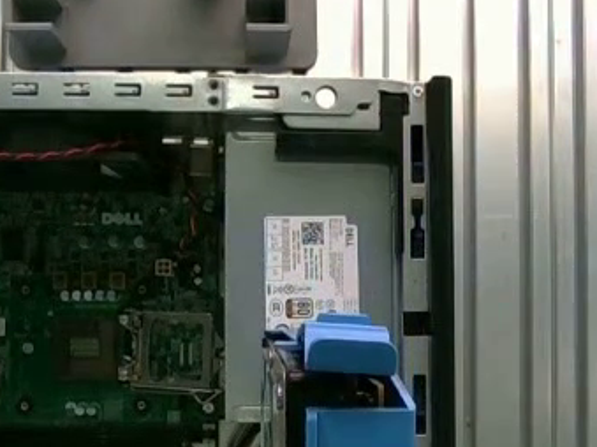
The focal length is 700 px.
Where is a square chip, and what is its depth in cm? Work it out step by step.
Position in the image: (85, 344)
Edges: (55, 350), (118, 350)
Span in the image = 118 - 55 = 63 px
Real span ≈ 4.1 cm
Depth = focal length * real span / span in the image = 700 * 4.1 / 63 = 45.6 cm
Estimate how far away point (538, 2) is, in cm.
49.1
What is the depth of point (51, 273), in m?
0.448
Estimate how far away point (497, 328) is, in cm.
48.2
